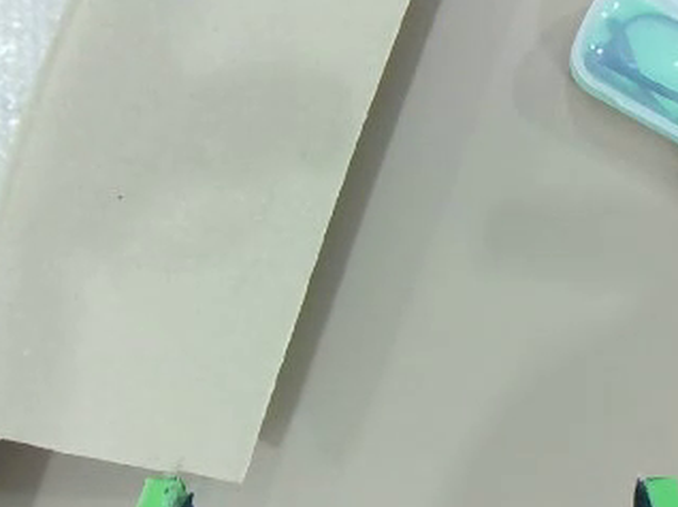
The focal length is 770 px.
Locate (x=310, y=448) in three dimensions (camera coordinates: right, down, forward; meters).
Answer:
(-0.014, 0.089, 0.346)

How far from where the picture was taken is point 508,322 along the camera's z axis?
1.111 feet

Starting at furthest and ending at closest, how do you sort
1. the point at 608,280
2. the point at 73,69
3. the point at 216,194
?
the point at 608,280
the point at 216,194
the point at 73,69

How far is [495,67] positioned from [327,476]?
204 millimetres

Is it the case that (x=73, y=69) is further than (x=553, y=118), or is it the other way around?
(x=553, y=118)

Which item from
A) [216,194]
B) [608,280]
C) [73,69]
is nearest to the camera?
[73,69]

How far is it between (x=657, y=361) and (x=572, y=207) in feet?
0.269

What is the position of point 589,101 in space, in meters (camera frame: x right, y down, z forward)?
(0.114, -0.072, 0.339)

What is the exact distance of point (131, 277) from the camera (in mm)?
288

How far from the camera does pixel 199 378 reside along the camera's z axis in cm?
30.4

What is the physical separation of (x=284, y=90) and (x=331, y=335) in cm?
11.2

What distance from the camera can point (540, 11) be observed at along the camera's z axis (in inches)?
13.49

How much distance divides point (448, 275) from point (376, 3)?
0.124 metres

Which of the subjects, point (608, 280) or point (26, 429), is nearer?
point (26, 429)

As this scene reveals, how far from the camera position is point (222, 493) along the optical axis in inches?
13.74

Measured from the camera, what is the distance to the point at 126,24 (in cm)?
27.3

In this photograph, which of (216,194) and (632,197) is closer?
(216,194)

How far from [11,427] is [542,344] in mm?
229

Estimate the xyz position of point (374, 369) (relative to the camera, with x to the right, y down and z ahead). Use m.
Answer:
(0.015, 0.052, 0.344)

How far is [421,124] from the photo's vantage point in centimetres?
34.6

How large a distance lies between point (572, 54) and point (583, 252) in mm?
90

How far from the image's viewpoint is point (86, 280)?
0.281 m

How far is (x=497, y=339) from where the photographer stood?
33.9 centimetres
